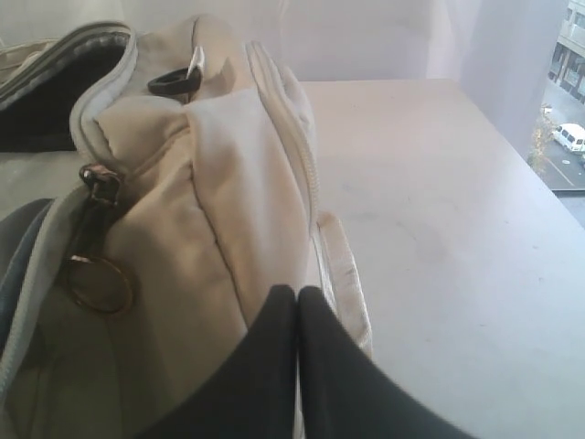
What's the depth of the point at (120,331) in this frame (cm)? 18.8 cm
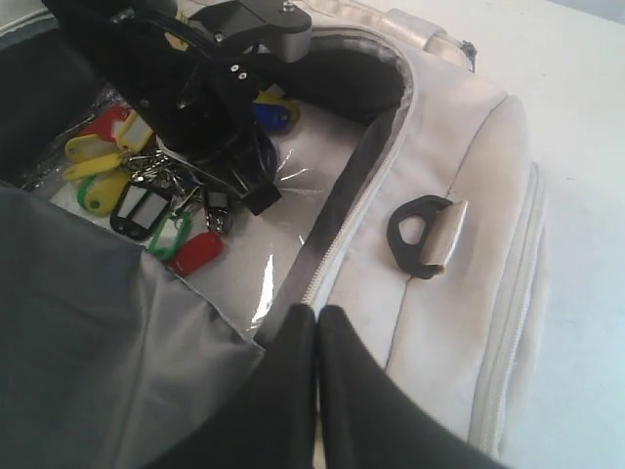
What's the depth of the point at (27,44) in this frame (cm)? 35.5 cm
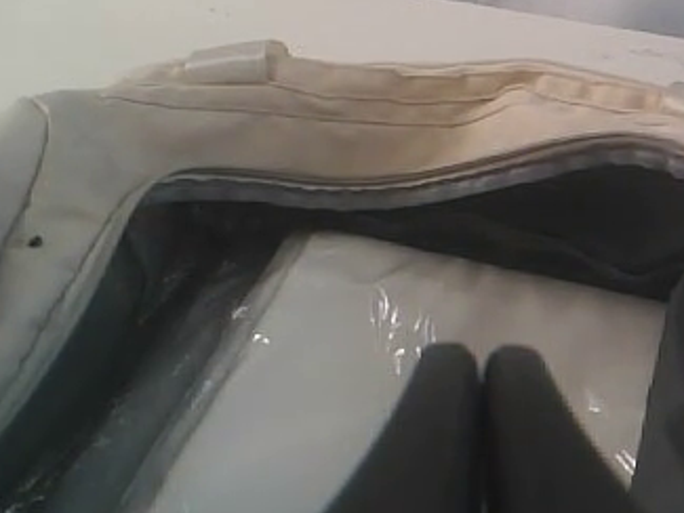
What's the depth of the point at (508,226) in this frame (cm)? 48.0 cm
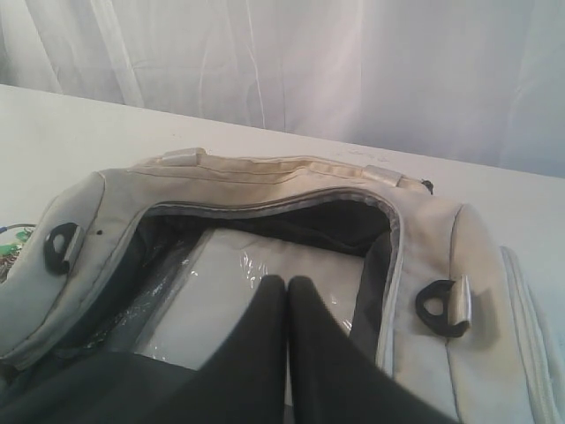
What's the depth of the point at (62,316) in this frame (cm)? 36.6 cm
